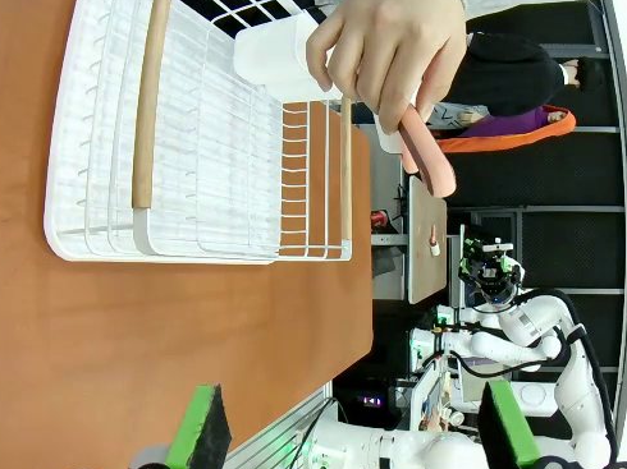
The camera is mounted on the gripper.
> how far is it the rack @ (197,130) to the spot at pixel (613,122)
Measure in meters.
4.690 meters
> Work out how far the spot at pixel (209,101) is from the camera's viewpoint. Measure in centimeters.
59.2 centimeters
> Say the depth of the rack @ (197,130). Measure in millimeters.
558 millimeters
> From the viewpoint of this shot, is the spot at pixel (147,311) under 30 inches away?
Yes
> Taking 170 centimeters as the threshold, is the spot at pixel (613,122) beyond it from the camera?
Yes
